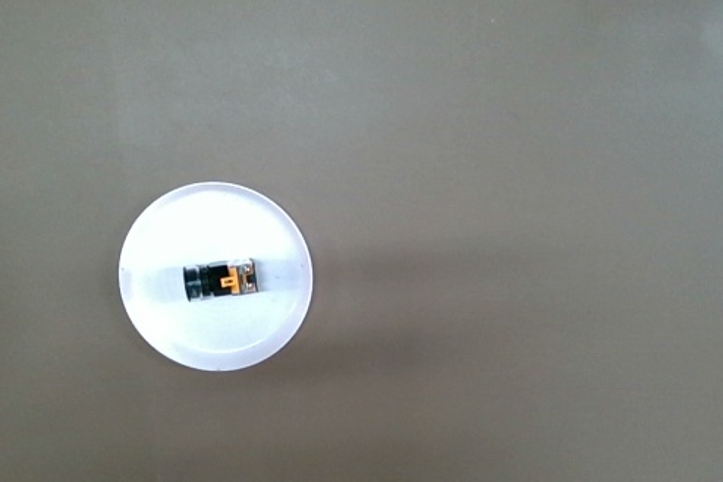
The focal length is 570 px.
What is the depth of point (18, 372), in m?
0.581
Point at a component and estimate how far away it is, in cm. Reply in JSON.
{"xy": [216, 279], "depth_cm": 52.3}
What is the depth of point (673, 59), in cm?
52.2
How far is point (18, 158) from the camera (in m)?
0.529
